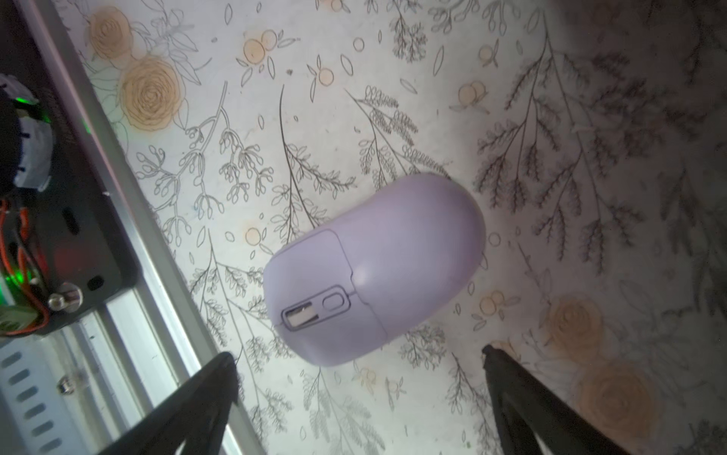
1. Which one is closer to the lens, the spot at (589, 156) or the spot at (158, 345), in this image?
[A] the spot at (589, 156) [B] the spot at (158, 345)
[A]
2. What's the distance between the floral table near (353, 98) and the spot at (199, 59)?
[A] 0.090 m [B] 0.154 m [C] 0.265 m [D] 0.052 m
[A]
3. At what distance from the camera does the spot at (199, 59) appear?
[A] 0.070 m [B] 0.142 m [C] 0.034 m [D] 0.288 m
[B]
4. Depth of the floral table near (353, 98) from the viewer?
[A] 0.030 m [B] 0.134 m [C] 0.064 m
[B]
5. depth from camera for the spot at (109, 178)
[A] 0.093 m [B] 0.149 m [C] 0.238 m
[B]
6. Does the spot at (219, 168) sit beyond the 0.065 m mark from the camera?
[A] Yes [B] No
[A]
